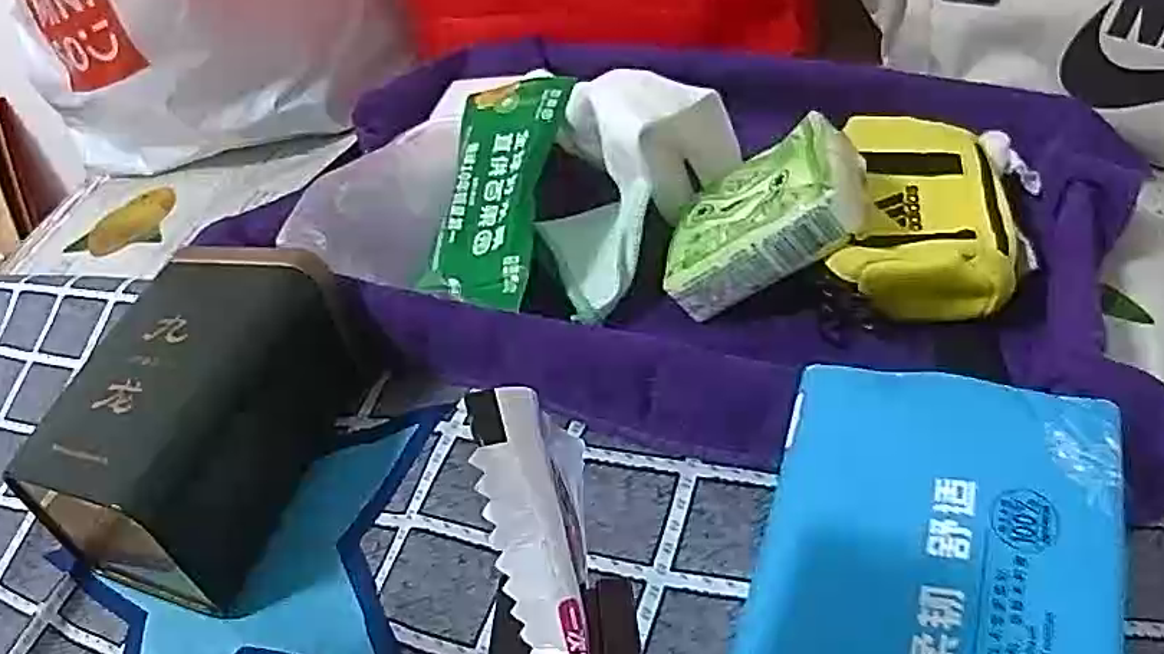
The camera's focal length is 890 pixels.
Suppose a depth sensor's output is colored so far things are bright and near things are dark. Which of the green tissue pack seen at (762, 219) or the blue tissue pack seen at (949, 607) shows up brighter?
the green tissue pack
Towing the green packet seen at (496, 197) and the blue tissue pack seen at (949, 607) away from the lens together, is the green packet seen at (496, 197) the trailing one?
no
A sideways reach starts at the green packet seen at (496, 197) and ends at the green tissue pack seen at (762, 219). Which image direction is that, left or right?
right
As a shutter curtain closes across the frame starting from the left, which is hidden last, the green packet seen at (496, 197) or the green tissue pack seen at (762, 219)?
the green tissue pack
